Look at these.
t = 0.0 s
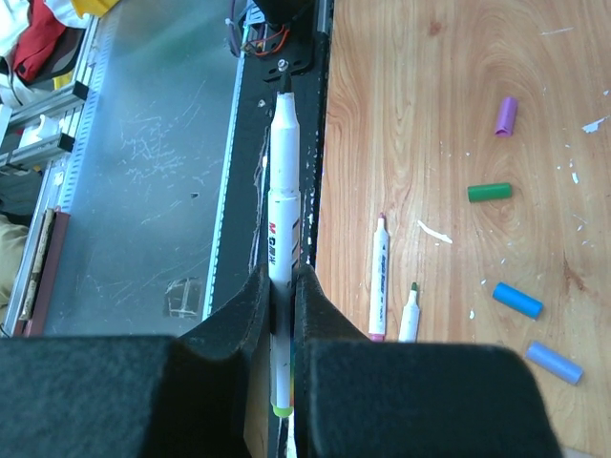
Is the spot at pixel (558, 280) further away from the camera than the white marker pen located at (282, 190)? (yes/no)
yes

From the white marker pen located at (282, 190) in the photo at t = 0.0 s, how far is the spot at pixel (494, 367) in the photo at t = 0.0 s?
about 8.4 cm

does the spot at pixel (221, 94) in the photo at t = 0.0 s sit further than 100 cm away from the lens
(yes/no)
no

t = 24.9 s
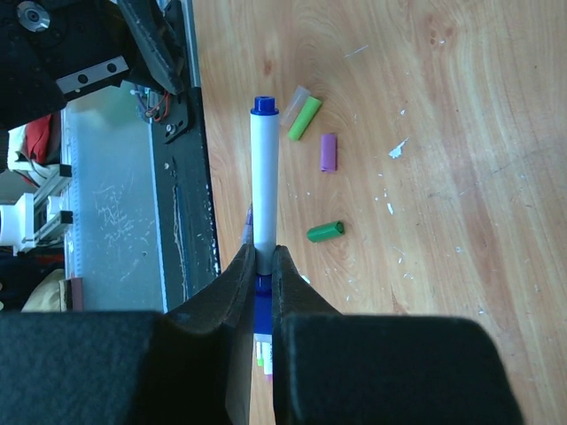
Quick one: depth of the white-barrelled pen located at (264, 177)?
about 12.5 cm

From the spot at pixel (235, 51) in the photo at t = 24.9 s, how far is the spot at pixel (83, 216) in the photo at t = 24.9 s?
about 51.5 cm

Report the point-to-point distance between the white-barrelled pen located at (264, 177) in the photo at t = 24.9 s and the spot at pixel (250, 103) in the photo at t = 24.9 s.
about 26.6 cm

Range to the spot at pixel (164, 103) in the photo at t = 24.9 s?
about 48.5 cm

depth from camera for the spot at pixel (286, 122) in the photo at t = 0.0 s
about 11.1 cm

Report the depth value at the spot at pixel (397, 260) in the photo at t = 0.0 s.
about 32.0 cm

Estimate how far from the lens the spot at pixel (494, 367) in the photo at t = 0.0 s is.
about 3.2 cm

